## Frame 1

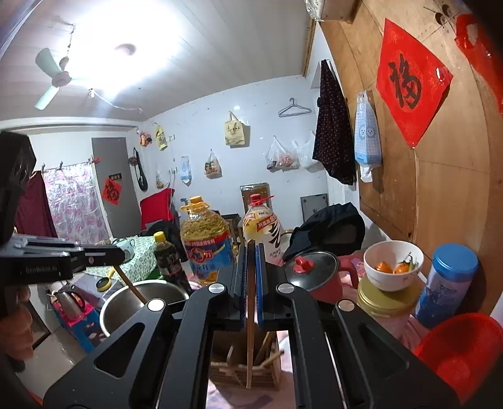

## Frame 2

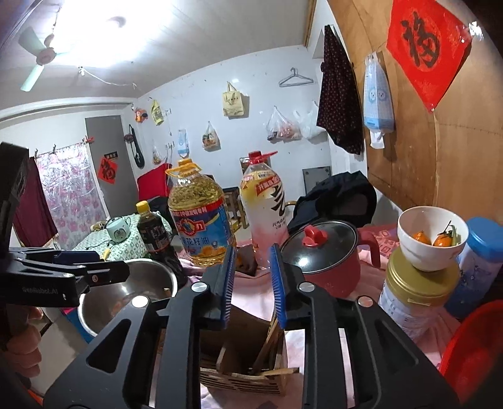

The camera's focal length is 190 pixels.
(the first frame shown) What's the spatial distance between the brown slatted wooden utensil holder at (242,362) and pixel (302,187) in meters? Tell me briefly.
Somewhere around 2.39 m.

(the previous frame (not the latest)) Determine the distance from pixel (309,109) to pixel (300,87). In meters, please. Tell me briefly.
0.33 m

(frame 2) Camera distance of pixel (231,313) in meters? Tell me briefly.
It's about 0.20 m away.

